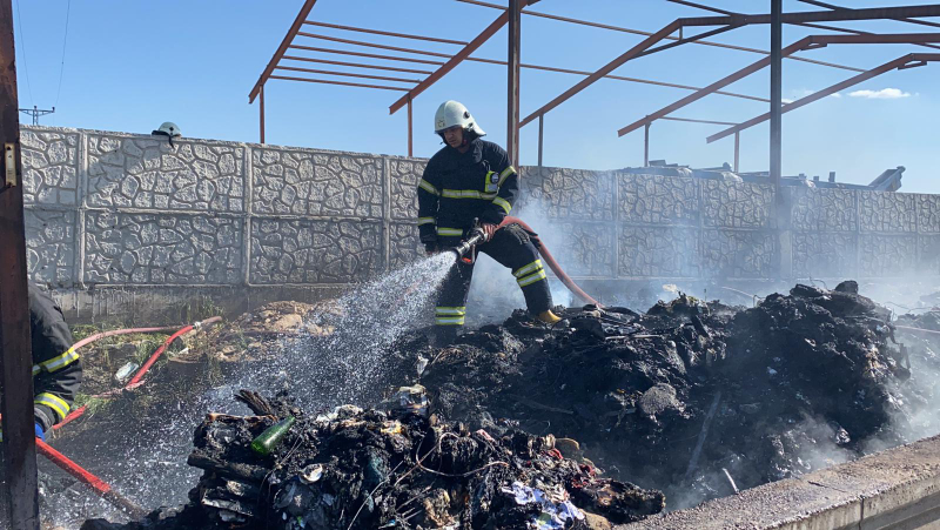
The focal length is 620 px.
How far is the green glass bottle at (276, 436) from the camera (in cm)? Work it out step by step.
Edge pixels: (255, 451), (295, 418)
Physical span ≈ 21.7 cm
Span in pixels = √((295 - 255)² + (451 - 418)²) = 52 px
Distance = focal length · physical span / span in pixels = 620 · 21.7 / 52 = 258.7 cm
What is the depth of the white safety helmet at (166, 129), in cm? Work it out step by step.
Edge pixels: (151, 131), (181, 134)
Physical span ≈ 37.2 cm
Span in pixels = √((181 - 151)² + (134 - 131)²) = 30 px
Distance = focal length · physical span / span in pixels = 620 · 37.2 / 30 = 768.8 cm
